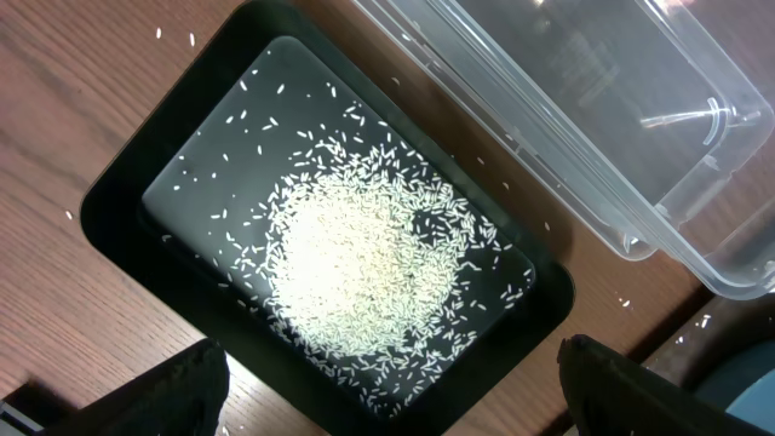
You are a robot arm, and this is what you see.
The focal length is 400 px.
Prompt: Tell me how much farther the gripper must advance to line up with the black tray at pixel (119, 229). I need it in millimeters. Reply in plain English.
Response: Looking down the gripper's axis, the fingertips are behind the black tray at pixel (119, 229) by 154 millimeters.

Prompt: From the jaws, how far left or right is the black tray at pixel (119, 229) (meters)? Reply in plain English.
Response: The off-center distance of the black tray at pixel (119, 229) from the gripper centerline is 0.176 meters to the left.

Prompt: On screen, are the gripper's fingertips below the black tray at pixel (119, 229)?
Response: Yes.

